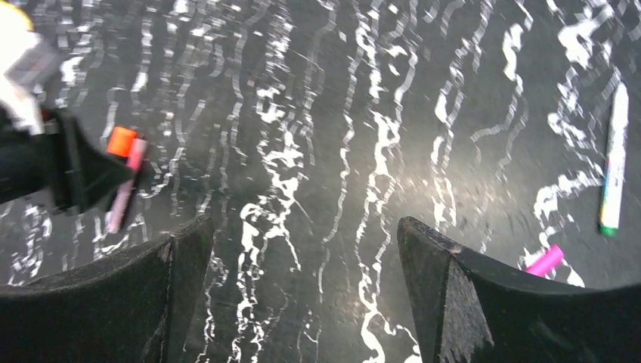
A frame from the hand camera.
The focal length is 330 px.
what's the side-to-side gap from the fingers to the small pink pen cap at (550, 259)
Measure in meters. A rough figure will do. Right by 0.20 m
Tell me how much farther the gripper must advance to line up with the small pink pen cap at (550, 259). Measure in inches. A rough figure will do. 2 in
